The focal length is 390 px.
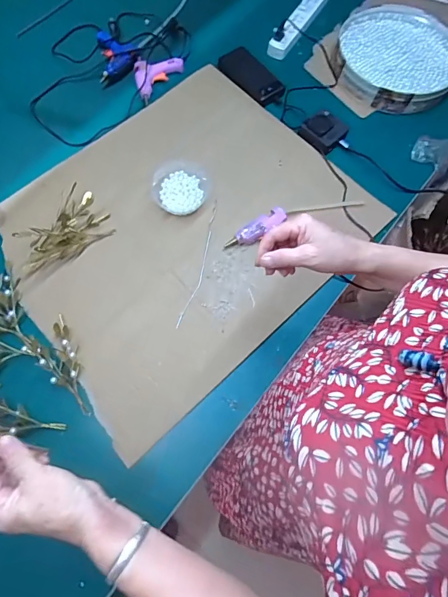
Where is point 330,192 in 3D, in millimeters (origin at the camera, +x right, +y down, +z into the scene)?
(204, -206, 753)

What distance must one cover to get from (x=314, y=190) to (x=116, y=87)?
0.497 meters

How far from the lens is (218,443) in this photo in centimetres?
64.3

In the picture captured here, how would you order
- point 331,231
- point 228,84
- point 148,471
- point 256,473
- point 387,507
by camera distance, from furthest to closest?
point 228,84
point 148,471
point 256,473
point 331,231
point 387,507

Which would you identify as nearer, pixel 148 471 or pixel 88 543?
pixel 88 543

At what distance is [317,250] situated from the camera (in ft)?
1.438

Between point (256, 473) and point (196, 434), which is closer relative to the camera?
point (256, 473)

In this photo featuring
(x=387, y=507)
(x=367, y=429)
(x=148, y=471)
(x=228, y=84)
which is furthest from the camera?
(x=228, y=84)

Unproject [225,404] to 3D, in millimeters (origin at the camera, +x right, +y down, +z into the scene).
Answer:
(1, 169, 654)

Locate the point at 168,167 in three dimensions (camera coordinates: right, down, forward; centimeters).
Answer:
(-10.6, -25.0, 72.1)

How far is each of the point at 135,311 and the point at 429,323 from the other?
0.480 m

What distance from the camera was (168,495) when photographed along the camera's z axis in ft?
1.978

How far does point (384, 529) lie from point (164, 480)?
452 millimetres

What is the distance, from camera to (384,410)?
0.262 meters

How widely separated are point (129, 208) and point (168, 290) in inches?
7.06

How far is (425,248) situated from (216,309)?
2.506ft

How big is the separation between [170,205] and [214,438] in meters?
0.407

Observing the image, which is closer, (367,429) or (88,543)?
(367,429)

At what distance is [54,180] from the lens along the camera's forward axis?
2.408 ft

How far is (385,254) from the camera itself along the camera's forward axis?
44.2 cm

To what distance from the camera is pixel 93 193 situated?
71.2cm

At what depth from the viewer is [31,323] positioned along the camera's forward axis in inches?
25.58

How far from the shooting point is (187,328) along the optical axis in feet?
2.205
